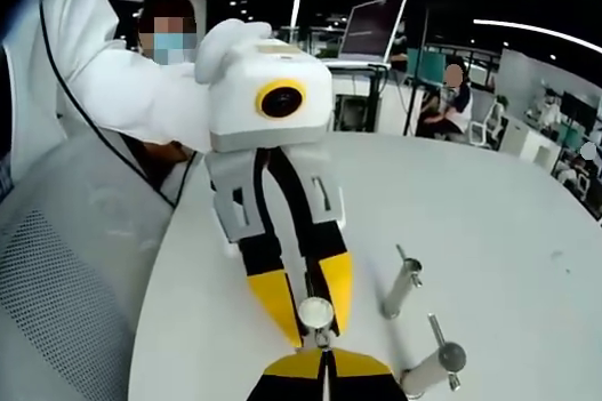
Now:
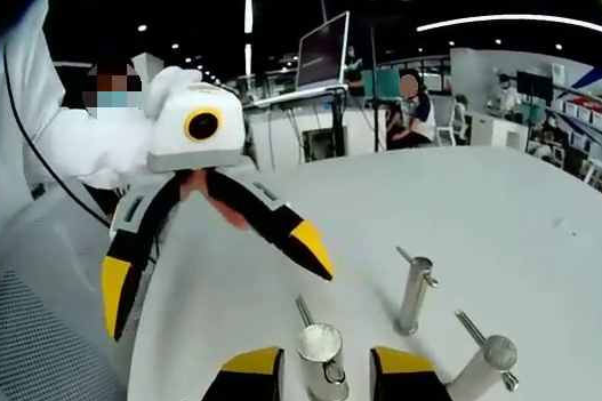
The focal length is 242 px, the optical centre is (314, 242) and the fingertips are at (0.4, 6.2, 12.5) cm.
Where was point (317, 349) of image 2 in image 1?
[313, 317]
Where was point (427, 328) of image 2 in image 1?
[405, 318]
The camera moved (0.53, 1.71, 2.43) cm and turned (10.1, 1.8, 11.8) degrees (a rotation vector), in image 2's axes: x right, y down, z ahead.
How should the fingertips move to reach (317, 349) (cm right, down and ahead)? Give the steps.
In image 1: (313, 317)
Lens distortion: too large to triangulate
Depth ≈ 9.0 cm
Right of the camera ≈ 0.1 cm
Down from the camera ≈ 4.3 cm
From the fingertips = (right, down, depth) − fingertips = (0.1, 4.3, 9.0) − (0.4, 6.2, 12.5) = (-0.3, -1.9, -3.5) cm
Would closing now pinch that exact spot? no
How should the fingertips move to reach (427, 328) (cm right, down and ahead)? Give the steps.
In image 1: (405, 318)
Lens distortion: too large to triangulate
Depth ≈ 15.8 cm
Right of the camera ≈ 8.4 cm
Down from the camera ≈ 6.4 cm
From the fingertips = (right, down, depth) − fingertips = (8.4, 6.4, 15.8) − (0.4, 6.2, 12.5) = (8.0, 0.2, 3.3) cm
Would closing now pinch that exact spot? no
